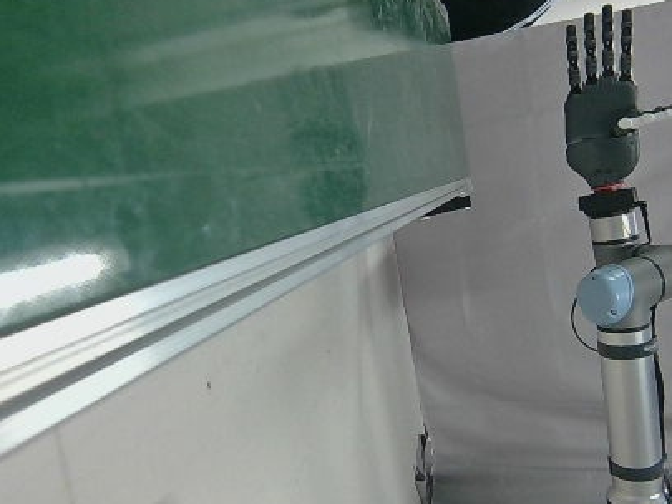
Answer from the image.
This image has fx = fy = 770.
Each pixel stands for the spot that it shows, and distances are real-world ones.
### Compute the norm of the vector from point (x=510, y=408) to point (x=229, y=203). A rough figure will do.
Approx. 143 centimetres.

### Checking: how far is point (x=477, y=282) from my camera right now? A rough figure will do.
Approx. 158 centimetres.

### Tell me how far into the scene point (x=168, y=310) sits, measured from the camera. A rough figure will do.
Approx. 20 centimetres.

